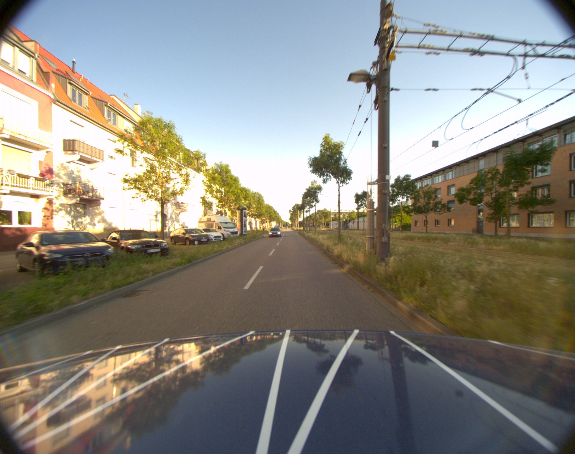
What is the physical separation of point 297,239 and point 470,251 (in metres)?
17.1

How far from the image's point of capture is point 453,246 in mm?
14612

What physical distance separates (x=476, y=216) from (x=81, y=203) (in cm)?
5374

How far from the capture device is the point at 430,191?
38482 millimetres

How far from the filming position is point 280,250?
1414 centimetres

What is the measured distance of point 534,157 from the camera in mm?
12566

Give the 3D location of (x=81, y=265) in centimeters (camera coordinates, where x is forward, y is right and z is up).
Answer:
(603, -618, -109)

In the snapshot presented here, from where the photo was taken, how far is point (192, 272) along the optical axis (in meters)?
7.98

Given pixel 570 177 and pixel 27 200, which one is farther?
pixel 570 177

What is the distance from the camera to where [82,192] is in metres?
16.2

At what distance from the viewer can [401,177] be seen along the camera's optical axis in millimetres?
25929

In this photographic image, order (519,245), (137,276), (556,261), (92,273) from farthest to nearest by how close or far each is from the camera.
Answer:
(519,245), (556,261), (137,276), (92,273)

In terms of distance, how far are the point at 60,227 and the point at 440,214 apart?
172 feet

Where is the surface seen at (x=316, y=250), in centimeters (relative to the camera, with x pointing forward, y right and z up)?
(1413, 193, -148)

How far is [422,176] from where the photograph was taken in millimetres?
48162

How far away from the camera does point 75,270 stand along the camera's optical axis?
230 inches

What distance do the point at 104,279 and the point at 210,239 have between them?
33.7 feet

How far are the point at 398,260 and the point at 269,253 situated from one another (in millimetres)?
7454

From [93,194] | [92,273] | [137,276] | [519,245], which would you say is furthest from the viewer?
[93,194]

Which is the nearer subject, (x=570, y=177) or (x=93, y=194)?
(x=93, y=194)

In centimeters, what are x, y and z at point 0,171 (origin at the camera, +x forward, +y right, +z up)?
(1155, -1650, 328)

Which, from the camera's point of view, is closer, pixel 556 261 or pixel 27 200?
pixel 556 261

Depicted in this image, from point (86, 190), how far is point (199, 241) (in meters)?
11.3
